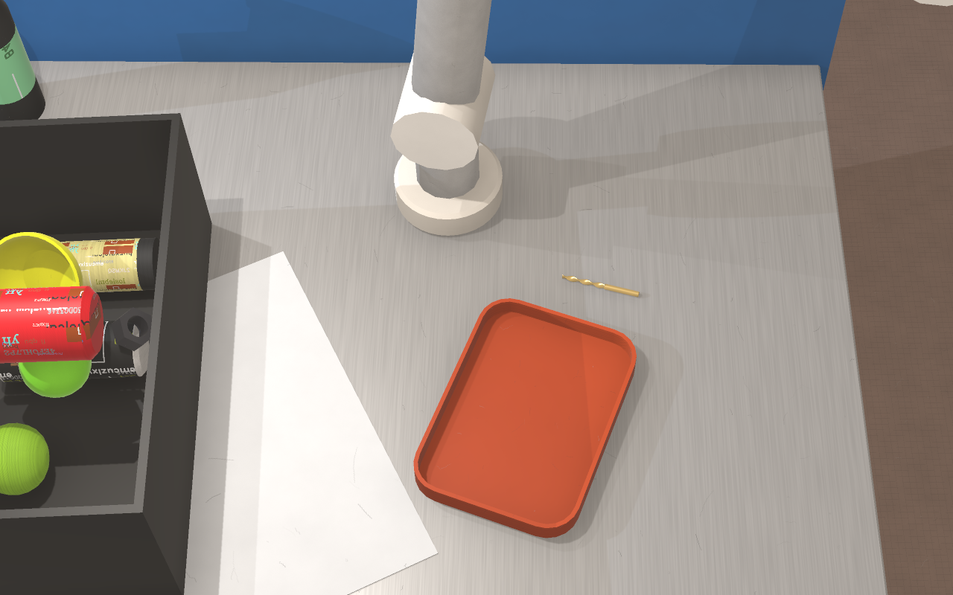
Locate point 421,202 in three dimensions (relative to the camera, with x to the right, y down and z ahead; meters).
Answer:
(-0.054, -0.093, 1.487)

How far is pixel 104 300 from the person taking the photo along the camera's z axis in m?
1.470

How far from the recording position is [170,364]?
1286 mm

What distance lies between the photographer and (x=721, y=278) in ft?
4.827

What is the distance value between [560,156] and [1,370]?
23.20 inches

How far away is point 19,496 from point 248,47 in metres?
0.546

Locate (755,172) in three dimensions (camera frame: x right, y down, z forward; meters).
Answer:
(0.284, -0.127, 1.542)

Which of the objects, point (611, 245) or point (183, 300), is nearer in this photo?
point (183, 300)

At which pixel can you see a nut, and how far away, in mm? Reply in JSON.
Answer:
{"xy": [125, 334], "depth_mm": 1359}

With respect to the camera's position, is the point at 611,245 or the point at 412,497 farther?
the point at 611,245

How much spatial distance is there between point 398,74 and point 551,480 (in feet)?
1.677

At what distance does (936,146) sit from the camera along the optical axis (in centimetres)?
233.3

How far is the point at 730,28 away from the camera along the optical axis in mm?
1578

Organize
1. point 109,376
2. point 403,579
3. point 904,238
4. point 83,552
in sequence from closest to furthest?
1. point 83,552
2. point 403,579
3. point 109,376
4. point 904,238

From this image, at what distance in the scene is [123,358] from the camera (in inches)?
54.41

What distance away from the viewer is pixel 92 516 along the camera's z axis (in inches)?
45.74

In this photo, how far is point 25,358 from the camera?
1265mm

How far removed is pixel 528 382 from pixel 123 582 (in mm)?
404
